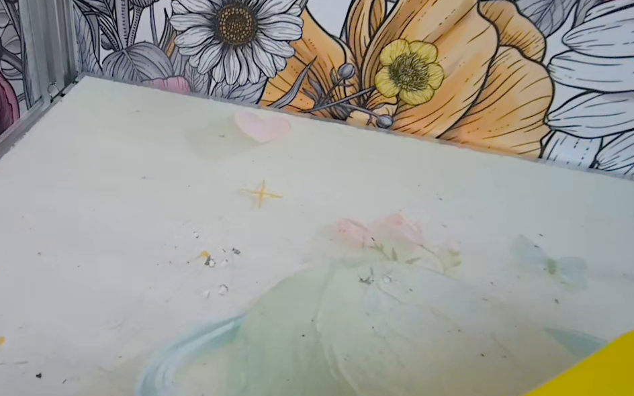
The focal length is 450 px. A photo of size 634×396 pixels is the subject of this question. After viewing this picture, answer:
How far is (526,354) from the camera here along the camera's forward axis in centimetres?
29.0

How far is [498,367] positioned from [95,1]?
436 mm

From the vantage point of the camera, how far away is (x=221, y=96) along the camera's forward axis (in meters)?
0.467

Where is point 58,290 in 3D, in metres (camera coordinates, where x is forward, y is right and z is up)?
(0.235, -0.149, -0.051)

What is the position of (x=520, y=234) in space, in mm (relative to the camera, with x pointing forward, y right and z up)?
(387, 142, -25)

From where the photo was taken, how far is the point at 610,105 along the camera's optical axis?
1.526ft

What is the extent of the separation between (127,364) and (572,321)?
0.865 ft

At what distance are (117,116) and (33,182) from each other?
0.107m

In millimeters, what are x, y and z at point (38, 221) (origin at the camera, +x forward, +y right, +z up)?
(269, -187, -15)

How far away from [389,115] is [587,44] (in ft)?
0.506

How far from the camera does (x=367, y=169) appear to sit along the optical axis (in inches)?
15.31

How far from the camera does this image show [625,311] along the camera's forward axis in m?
0.342

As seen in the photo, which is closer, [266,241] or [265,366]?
[265,366]

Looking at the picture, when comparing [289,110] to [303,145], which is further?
[289,110]

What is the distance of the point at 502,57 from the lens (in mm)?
442

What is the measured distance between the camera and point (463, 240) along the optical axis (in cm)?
36.4

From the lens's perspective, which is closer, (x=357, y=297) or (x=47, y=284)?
(x=47, y=284)

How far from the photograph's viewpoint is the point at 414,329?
0.283 m

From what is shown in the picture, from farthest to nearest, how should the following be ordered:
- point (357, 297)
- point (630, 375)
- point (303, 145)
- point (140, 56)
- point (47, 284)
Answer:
point (140, 56)
point (303, 145)
point (357, 297)
point (47, 284)
point (630, 375)

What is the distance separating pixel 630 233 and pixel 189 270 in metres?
0.340

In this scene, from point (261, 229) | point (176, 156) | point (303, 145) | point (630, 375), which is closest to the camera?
point (630, 375)

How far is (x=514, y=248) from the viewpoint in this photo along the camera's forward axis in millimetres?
370

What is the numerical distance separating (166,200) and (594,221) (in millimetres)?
334
